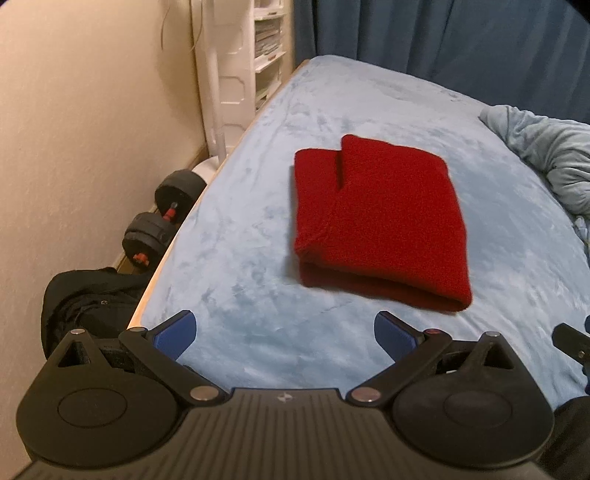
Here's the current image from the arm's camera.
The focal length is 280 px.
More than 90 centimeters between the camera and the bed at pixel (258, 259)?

no

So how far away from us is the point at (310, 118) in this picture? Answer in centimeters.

65.3 centimeters

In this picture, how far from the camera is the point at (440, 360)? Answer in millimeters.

79 millimeters

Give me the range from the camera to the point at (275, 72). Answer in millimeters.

1220 millimeters

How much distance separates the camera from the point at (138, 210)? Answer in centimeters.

86.5 centimeters

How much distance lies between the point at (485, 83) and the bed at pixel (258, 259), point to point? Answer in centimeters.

156.7 centimeters

